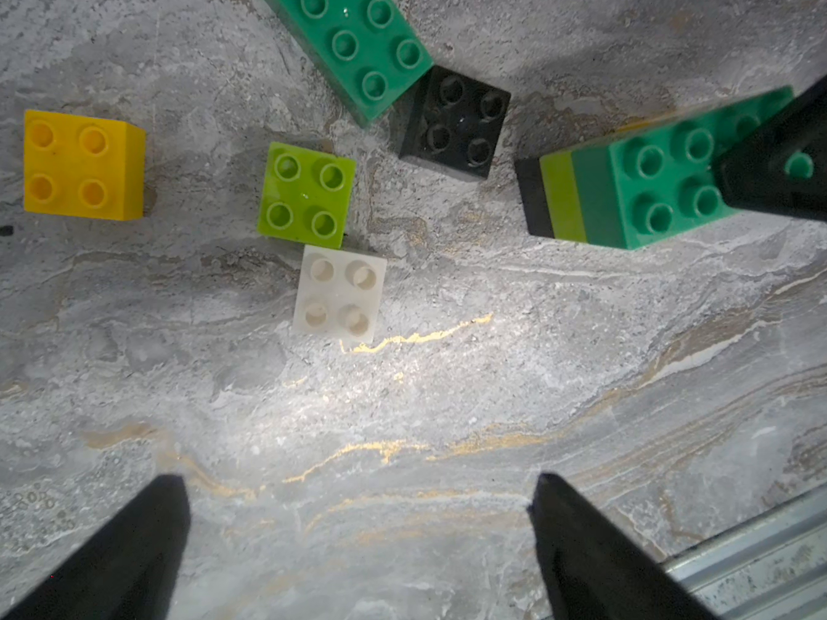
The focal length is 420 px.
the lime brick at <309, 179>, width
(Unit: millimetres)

I'd estimate 31 mm.

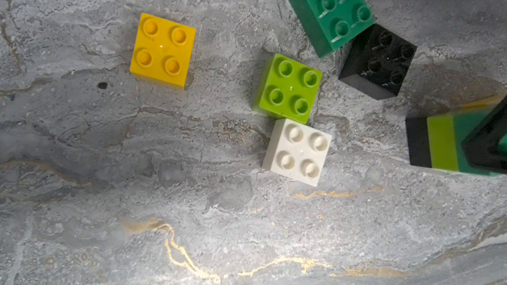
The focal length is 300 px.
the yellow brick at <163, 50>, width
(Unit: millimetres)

I'd estimate 31 mm.

